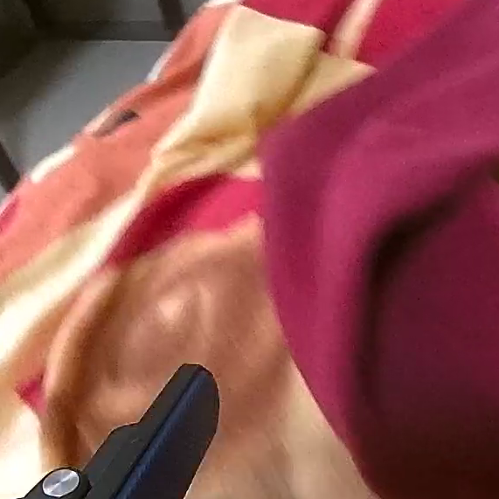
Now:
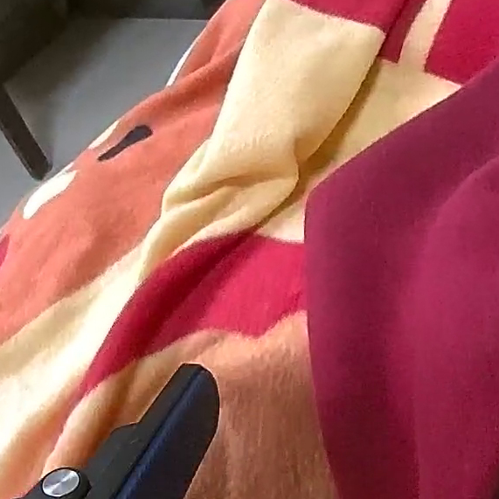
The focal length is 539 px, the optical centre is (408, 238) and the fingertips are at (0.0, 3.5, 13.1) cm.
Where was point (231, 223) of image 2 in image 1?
[205, 167]
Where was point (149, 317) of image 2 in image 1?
[141, 233]
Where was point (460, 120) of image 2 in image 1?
[374, 88]
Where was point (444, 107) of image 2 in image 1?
[364, 81]
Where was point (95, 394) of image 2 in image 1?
[100, 282]
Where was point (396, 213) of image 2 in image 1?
[324, 151]
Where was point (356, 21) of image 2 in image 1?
[303, 24]
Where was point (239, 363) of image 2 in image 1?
[212, 251]
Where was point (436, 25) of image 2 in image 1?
[364, 26]
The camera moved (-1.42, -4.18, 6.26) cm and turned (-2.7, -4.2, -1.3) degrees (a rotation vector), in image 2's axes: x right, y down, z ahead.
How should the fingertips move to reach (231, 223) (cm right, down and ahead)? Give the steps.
Match in image 1: (205, 167)
Lens distortion: large, but it has little effect on this depth
With the camera's turn undone = (205, 167) rotated by (2.7, 4.2, 1.3) degrees = (250, 139)
Shift in y = 139 - 223 = -84 px
Pixels from centre = 139 - 238 = -99 px
Depth = (focal length * move down - pixels from centre * move ahead) / shift = (539 * (-4.18) - (-99) * 6.26) / (-84) = (-2253.02 - (-619.74)) / (-84) = -1633.28 / (-84) = 19.4 cm
Right of the camera ~ -6.6 cm
Down from the camera ~ -0.6 cm
From the fingertips = (right, down, depth) - fingertips = (-6.6, -0.6, 19.4) - (0.0, 3.5, 13.1) = (-6.6, -4.1, 6.3) cm
If I closed now, would that point be between the fingertips? no
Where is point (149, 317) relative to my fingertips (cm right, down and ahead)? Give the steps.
Match in image 1: (141, 233)
Lens distortion: too large to triangulate
Estimated depth ~ 16.3 cm
Right of the camera ~ -8.6 cm
Down from the camera ~ 2.6 cm
From the fingertips = (right, down, depth) - fingertips = (-8.6, 2.6, 16.3) - (0.0, 3.5, 13.1) = (-8.6, -0.9, 3.2) cm
If I closed now, would that point be between the fingertips? no
